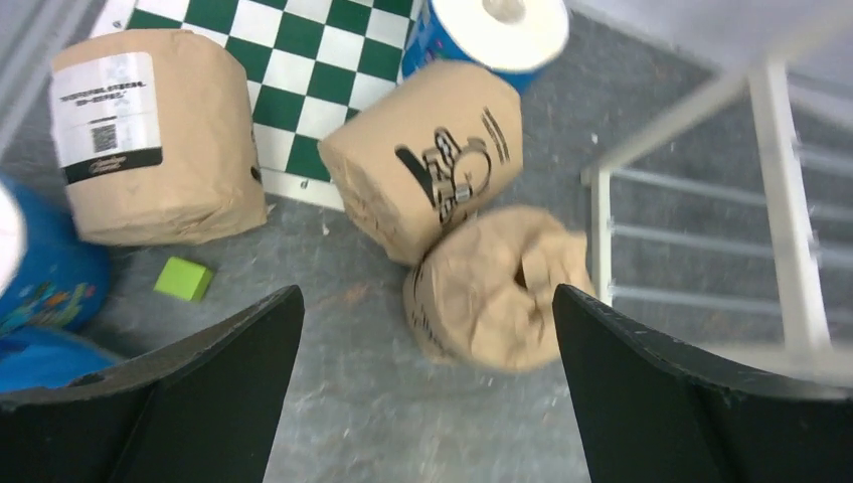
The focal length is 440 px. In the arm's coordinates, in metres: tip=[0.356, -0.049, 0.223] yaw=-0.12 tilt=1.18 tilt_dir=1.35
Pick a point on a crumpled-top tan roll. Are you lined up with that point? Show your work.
Crumpled-top tan roll: at (497, 287)
Spot straight below the gripper: (367, 340)
Offset right in the picture: about 0.059 m
Offset up in the picture: about 0.021 m
Picture right, in the arm's axes = (cos(yaw), sin(yaw)) = (cos(-0.12), sin(-0.12)) = (0.993, -0.120)
Picture up, in the arm's axes = (-sin(yaw), cos(yaw)) = (0.120, 0.993)
Move = offset right * picture right + offset up * picture up = 0.059 * (0.993, -0.120) + 0.021 * (0.120, 0.993) = (0.061, 0.014) m
New position = tip + move = (0.356, -0.049) + (0.061, 0.014) = (0.417, -0.035) m
Length of the move = sqrt(0.061^2 + 0.014^2) = 0.063 m
Lined up (within 0.02 m)? 0.063 >= 0.02, so no
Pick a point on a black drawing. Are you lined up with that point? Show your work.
Black drawing: at (433, 171)
Spot straight below the gripper: (367, 340)
Offset right in the picture: about 0.027 m
Offset up in the picture: about 0.098 m
Picture right, in the arm's axes = (cos(yaw), sin(yaw)) = (cos(-0.12), sin(-0.12)) = (0.993, -0.120)
Picture up, in the arm's axes = (-sin(yaw), cos(yaw)) = (0.120, 0.993)
Move = offset right * picture right + offset up * picture up = 0.027 * (0.993, -0.120) + 0.098 * (0.120, 0.993) = (0.039, 0.094) m
New position = tip + move = (0.356, -0.049) + (0.039, 0.094) = (0.395, 0.045) m
Length of the move = sqrt(0.039^2 + 0.094^2) = 0.102 m
Lined up (within 0.02 m)? 0.102 >= 0.02, so no
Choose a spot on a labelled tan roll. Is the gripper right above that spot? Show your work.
Labelled tan roll: at (152, 151)
Spot straight below the gripper: (367, 340)
Offset right in the picture: about -0.134 m
Offset up in the picture: about 0.095 m
Picture right, in the arm's axes = (cos(yaw), sin(yaw)) = (cos(-0.12), sin(-0.12)) = (0.993, -0.120)
Picture up, in the arm's axes = (-sin(yaw), cos(yaw)) = (0.120, 0.993)
Move = offset right * picture right + offset up * picture up = -0.134 * (0.993, -0.120) + 0.095 * (0.120, 0.993) = (-0.122, 0.110) m
New position = tip + move = (0.356, -0.049) + (-0.122, 0.110) = (0.234, 0.061) m
Length of the move = sqrt((-0.122)^2 + 0.110^2) = 0.164 m
Lined up (within 0.02 m)? 0.164 >= 0.02, so no
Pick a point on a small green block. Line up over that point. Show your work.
Small green block: at (183, 279)
Spot straight below the gripper: (367, 340)
Offset right in the picture: about -0.130 m
Offset up in the picture: about 0.038 m
Picture right, in the arm's axes = (cos(yaw), sin(yaw)) = (cos(-0.12), sin(-0.12)) = (0.993, -0.120)
Picture up, in the arm's axes = (-sin(yaw), cos(yaw)) = (0.120, 0.993)
Move = offset right * picture right + offset up * picture up = -0.130 * (0.993, -0.120) + 0.038 * (0.120, 0.993) = (-0.125, 0.053) m
New position = tip + move = (0.356, -0.049) + (-0.125, 0.053) = (0.231, 0.004) m
Length of the move = sqrt((-0.125)^2 + 0.053^2) = 0.136 m
Lined up before the move (within 0.02 m)? 0.136 >= 0.02, so no
